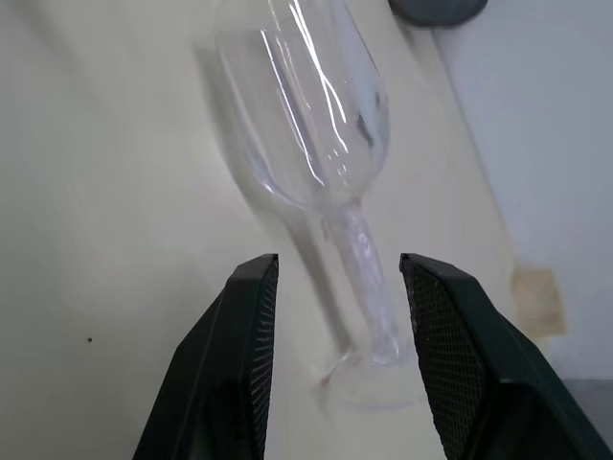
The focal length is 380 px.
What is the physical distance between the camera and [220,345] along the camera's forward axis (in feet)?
0.209

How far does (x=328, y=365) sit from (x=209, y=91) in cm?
16.0

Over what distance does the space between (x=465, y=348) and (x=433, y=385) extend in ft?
0.066

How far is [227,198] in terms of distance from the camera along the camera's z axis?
18.5 centimetres

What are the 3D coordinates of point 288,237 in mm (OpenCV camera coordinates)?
(-7, 5, 206)

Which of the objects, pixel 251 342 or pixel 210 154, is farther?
pixel 210 154

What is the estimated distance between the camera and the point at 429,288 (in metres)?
0.081

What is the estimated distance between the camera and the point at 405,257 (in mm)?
101

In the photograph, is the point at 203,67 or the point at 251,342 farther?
the point at 203,67

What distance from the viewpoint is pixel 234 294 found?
0.074 m

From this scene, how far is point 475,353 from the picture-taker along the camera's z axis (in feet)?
0.199

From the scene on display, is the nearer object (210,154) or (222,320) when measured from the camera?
(222,320)

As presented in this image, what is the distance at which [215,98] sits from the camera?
19.1cm

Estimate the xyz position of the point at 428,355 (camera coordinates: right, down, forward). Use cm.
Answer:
(2.8, 2.8, 8.3)

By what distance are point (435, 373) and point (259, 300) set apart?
40mm

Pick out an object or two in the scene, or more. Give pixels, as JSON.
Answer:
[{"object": "thin stem", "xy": [360, 259]}]

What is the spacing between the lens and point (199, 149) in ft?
0.589
